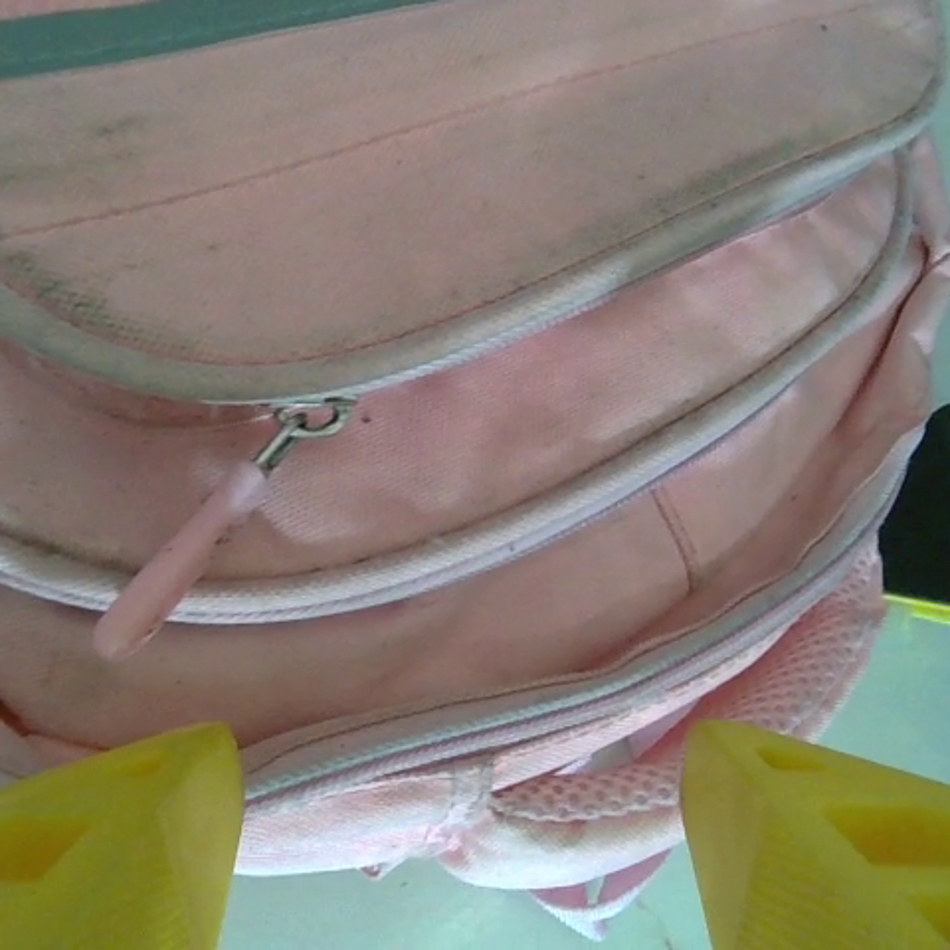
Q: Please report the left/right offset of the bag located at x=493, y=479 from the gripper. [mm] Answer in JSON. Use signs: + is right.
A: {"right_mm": 6}
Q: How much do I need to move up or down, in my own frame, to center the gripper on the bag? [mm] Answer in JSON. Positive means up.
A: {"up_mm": 15}
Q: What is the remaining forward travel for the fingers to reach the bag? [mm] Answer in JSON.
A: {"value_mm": 46}
